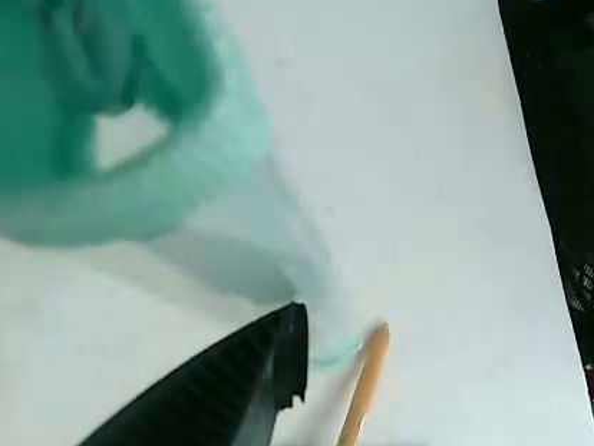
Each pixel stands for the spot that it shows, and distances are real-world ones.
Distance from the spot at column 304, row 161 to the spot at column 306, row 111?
Approx. 0.032 m.
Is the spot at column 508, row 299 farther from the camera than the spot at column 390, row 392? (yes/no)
Yes.
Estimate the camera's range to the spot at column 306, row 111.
Approx. 0.397 m.
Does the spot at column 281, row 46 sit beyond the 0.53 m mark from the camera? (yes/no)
No.
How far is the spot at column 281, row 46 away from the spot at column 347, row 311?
Approx. 0.167 m.
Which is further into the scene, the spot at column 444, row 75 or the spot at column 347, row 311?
The spot at column 444, row 75.
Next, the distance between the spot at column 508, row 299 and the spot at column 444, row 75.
Approx. 0.183 m.
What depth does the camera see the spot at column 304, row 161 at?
Approx. 0.391 m.
